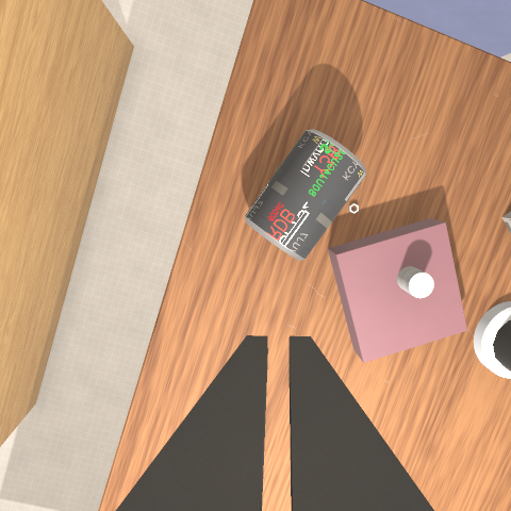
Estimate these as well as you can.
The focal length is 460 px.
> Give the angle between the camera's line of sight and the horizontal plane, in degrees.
79
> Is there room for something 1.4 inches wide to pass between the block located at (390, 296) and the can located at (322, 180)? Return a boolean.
false
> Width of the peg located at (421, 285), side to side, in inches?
1.0
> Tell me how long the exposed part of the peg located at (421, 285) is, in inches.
1.2
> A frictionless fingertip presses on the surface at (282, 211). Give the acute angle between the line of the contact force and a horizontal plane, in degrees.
67
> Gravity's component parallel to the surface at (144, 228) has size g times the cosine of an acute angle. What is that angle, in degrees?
90
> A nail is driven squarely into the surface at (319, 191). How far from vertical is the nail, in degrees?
4
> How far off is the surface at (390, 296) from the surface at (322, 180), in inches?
5.9
